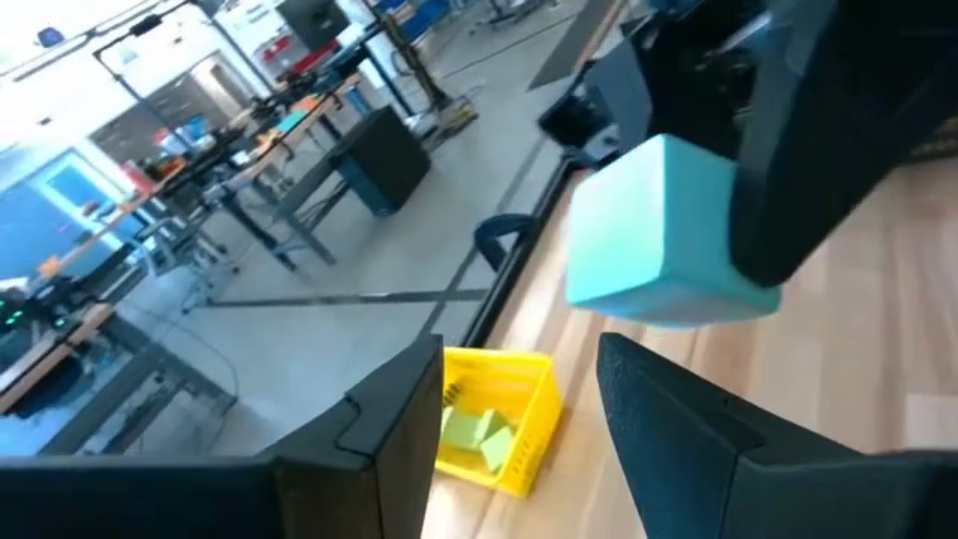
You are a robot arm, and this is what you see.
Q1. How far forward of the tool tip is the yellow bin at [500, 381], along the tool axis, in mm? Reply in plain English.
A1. In the pointing direction, the distance still to close between the jaws and the yellow bin at [500, 381] is 319 millimeters.

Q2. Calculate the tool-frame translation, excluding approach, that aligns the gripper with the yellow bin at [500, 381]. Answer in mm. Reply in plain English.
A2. Aligning the claw with the yellow bin at [500, 381] in the gripper's frame takes 7 millimeters to the right and 208 millimeters down.

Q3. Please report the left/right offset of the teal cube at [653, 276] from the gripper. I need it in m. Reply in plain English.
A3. I need to move sideways to line up with the teal cube at [653, 276], and the move is 0.019 meters to the right.

